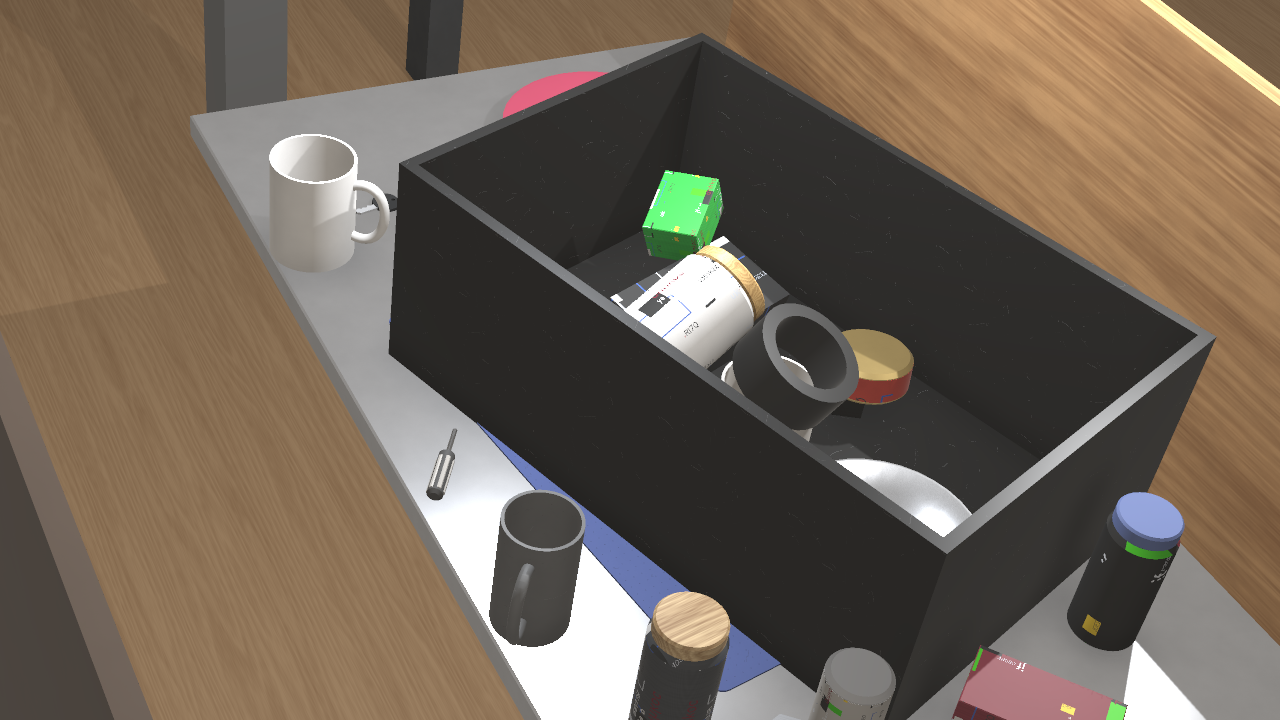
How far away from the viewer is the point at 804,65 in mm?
2131

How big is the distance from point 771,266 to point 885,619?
0.581 metres

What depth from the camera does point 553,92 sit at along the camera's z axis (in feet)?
6.763

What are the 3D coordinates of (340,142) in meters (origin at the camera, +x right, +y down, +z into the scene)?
(-0.297, -0.216, 1.761)

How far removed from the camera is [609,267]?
183.9 centimetres

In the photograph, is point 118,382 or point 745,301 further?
point 118,382

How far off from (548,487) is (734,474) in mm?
237

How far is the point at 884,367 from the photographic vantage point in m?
1.664

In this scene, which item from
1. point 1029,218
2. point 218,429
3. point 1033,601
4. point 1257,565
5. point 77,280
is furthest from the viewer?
point 77,280

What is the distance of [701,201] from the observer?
1725 millimetres

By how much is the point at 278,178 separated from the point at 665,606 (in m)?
0.658

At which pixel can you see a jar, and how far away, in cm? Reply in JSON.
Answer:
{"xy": [1125, 571], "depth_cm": 145.9}

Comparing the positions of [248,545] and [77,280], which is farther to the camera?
[77,280]

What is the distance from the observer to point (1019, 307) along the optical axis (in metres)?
1.642

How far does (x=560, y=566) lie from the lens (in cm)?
138.8

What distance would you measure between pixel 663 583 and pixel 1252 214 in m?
0.609

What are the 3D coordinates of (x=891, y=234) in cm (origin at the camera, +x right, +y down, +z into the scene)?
(24.3, -12.1, 171.5)

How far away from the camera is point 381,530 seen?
257.7 centimetres
